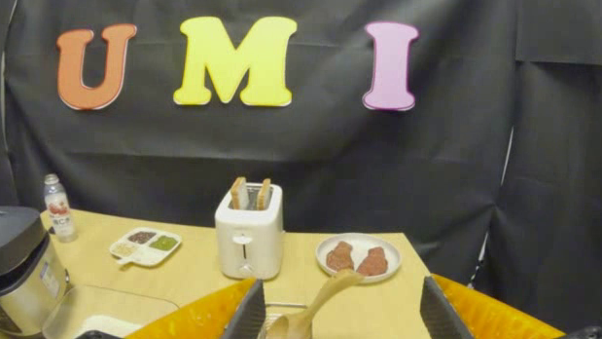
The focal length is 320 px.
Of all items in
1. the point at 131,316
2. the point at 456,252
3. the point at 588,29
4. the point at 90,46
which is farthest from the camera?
the point at 456,252

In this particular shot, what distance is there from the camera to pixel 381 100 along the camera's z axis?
0.933 m

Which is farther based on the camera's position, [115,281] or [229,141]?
[229,141]

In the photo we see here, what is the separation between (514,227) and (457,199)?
245 mm

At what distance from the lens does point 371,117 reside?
0.946 m

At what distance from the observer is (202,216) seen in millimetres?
969

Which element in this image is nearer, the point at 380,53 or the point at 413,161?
the point at 380,53

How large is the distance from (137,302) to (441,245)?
3.382ft

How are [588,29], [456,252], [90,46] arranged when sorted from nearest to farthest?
[588,29] → [90,46] → [456,252]

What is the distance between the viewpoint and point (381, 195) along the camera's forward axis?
3.343 feet

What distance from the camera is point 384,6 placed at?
0.869 meters

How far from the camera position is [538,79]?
782 millimetres

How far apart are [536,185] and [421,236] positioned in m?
0.460

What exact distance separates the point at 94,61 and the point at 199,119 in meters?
0.436

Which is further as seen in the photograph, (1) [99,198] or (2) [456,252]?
(2) [456,252]

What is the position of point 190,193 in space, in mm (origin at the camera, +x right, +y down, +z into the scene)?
(-349, 85, 946)

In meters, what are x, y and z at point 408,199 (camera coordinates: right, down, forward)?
(0.365, 0.117, 1.024)

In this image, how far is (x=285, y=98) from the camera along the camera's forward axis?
924mm

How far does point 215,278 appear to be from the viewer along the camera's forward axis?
2.052 ft

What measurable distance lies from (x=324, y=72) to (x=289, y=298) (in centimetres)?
71.1

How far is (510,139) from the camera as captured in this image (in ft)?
3.043

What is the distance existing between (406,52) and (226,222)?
0.778 metres

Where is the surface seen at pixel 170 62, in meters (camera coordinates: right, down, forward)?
(-0.405, -0.359, 0.853)
